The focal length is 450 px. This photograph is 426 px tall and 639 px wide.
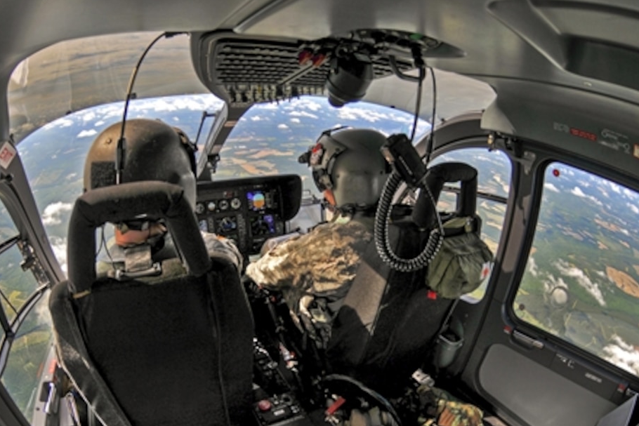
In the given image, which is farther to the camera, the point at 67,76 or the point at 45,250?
the point at 67,76

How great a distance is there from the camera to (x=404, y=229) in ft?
6.97

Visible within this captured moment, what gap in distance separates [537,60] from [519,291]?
1.87m

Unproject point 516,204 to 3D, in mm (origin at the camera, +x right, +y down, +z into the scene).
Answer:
(1236, -50, 2902)

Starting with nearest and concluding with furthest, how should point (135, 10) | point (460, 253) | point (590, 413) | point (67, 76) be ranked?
point (135, 10), point (460, 253), point (590, 413), point (67, 76)

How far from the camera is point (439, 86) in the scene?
4843mm

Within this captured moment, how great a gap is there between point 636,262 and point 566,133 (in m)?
1.04

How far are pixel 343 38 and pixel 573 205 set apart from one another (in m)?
1.95

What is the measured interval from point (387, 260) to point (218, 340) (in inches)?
33.1

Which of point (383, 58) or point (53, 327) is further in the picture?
point (383, 58)

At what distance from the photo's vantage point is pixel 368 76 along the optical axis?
7.40 feet

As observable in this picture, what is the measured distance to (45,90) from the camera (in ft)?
11.3

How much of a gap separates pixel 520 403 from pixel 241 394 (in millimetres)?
1872

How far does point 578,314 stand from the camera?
2843 mm

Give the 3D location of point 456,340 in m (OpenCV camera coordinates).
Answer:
(0.98, 0.92, 3.25)

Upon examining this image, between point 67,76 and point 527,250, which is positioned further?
point 67,76

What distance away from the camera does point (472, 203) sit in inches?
87.8

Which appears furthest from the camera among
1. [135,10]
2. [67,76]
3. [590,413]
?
[67,76]

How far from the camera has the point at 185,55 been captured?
4.29m

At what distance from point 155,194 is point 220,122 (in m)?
2.57

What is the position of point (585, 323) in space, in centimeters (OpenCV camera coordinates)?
(159, 67, 275)

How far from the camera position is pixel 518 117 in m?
2.55

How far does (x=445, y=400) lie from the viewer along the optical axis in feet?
8.28
